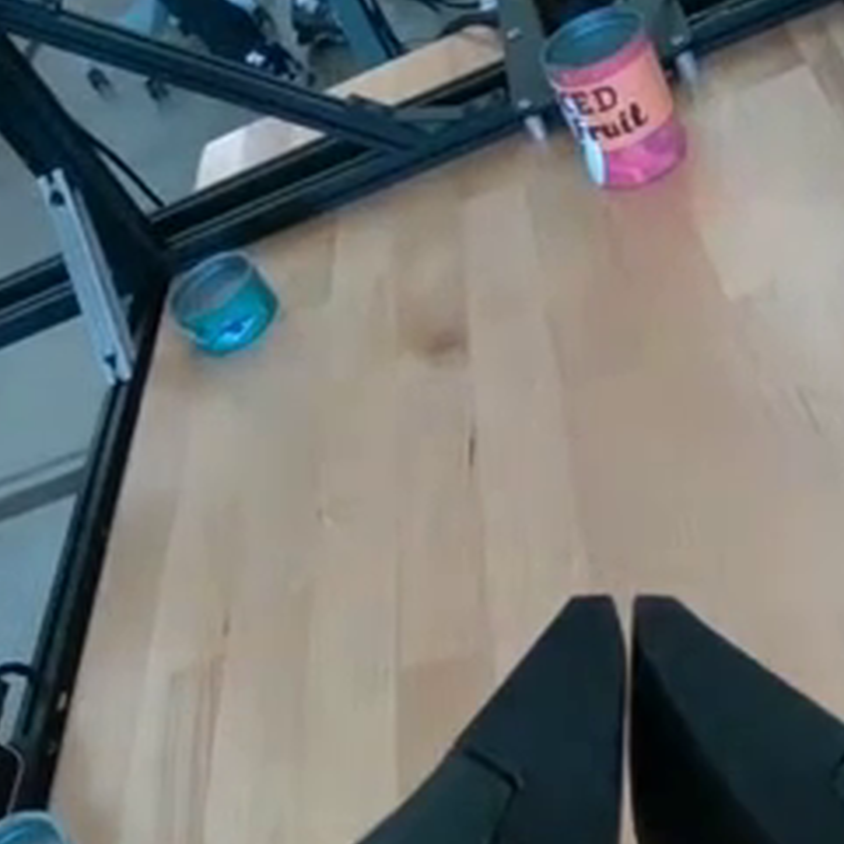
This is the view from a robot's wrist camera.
What size is the can near x=607, y=68 along its longest edge?
(A) 5cm
(B) 22cm
(C) 10cm

(C) 10cm

Judging by the image, how wide do you think the can near x=607, y=68 is?
(A) 2cm
(B) 11cm
(C) 6cm
(D) 3cm

(C) 6cm

How far away does the can near x=607, y=68 sit from the point where this was shot?
(A) 395cm
(B) 215cm
(C) 117cm
(D) 63cm

(D) 63cm

